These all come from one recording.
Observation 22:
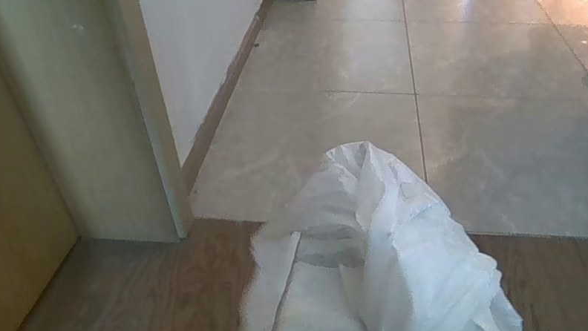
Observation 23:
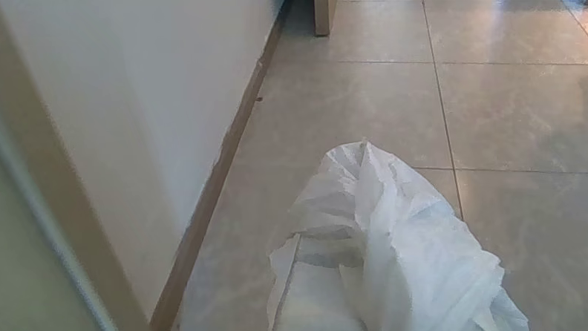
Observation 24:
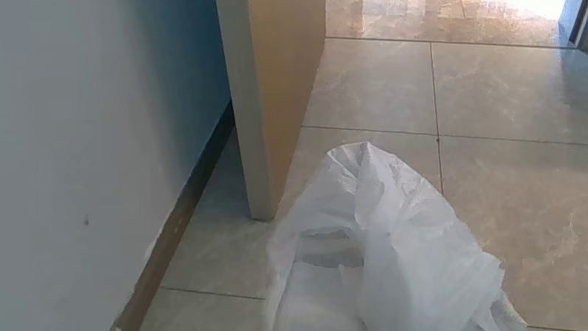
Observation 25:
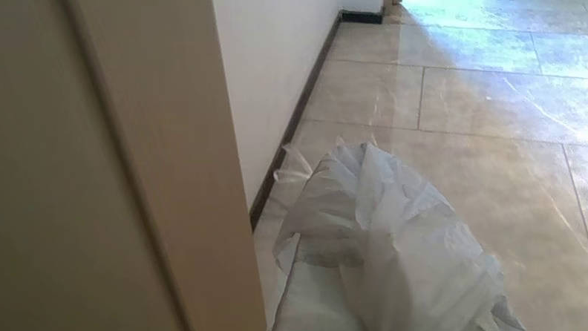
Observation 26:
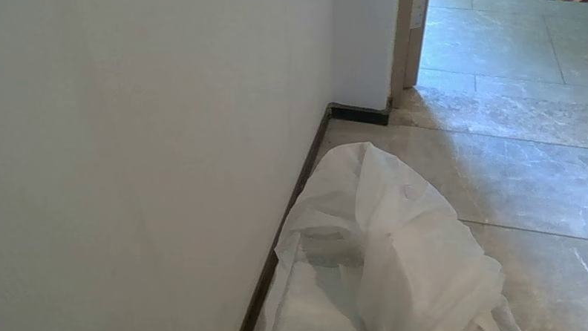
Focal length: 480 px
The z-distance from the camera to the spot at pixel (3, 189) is 0.32 m.
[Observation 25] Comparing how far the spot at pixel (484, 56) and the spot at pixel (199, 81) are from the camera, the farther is the spot at pixel (484, 56).
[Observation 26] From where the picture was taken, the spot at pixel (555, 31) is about 1.93 m away.
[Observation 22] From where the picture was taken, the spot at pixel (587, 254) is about 1.02 m away.
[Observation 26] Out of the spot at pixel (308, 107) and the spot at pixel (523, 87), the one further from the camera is the spot at pixel (523, 87).
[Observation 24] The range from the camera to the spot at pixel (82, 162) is 0.75 m.
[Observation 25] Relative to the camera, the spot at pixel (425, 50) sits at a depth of 1.83 m.
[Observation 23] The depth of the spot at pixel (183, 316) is 0.96 m.
